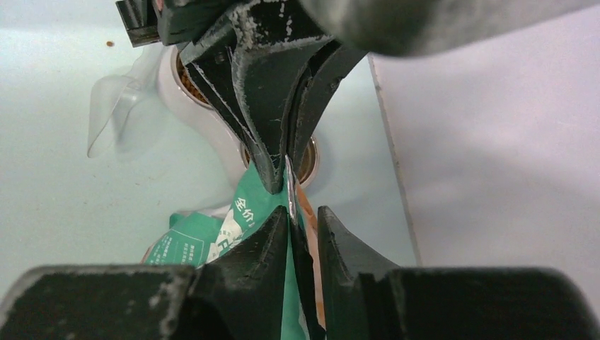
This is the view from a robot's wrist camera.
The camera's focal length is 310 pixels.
How far must I translate sideways so my jaws align with the teal bag at <201, 237>? A rough figure will do.
left: 81 mm
Advance the TCP 68 mm along its approach direction: would it remain short of the teal bag at <201, 237>? (Y/N)
N
